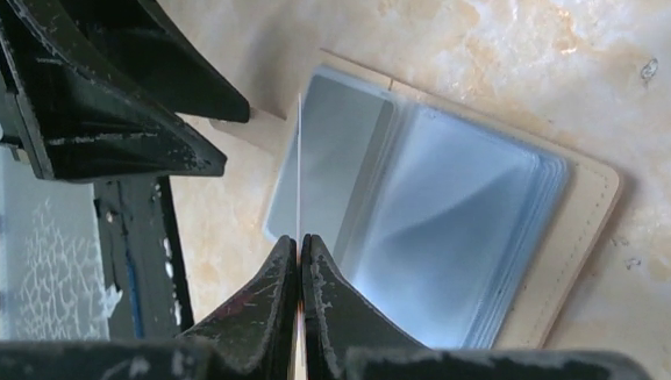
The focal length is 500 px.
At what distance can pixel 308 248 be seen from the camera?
0.128 metres

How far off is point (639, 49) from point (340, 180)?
12.4 cm

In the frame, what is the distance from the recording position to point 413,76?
0.213 metres

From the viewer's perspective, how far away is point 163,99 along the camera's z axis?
26.9 centimetres

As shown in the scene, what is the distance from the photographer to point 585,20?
0.165 meters

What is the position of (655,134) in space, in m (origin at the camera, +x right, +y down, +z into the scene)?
(0.094, -0.017, 0.150)

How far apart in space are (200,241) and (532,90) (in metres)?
0.233

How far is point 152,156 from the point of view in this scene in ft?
0.784

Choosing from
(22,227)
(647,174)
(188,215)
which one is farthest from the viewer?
(22,227)

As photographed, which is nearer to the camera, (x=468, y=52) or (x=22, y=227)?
(x=468, y=52)

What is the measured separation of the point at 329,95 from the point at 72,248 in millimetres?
383

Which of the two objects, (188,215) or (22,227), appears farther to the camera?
(22,227)

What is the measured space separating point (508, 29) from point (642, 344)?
0.112 m

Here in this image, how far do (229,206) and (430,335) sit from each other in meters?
0.163

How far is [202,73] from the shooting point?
25.9 cm

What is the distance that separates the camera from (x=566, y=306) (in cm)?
16.7

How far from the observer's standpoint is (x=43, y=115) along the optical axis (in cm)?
21.7

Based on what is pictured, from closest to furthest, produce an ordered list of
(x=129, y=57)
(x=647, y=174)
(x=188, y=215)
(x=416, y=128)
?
(x=647, y=174) < (x=416, y=128) < (x=129, y=57) < (x=188, y=215)

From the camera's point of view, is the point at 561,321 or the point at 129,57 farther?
the point at 129,57

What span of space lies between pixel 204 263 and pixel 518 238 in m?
0.220

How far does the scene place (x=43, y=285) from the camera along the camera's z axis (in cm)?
55.8

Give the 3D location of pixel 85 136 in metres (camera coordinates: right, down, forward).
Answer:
(-0.117, -0.025, 0.230)

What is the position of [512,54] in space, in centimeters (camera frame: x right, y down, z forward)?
(6.4, -4.9, 18.2)
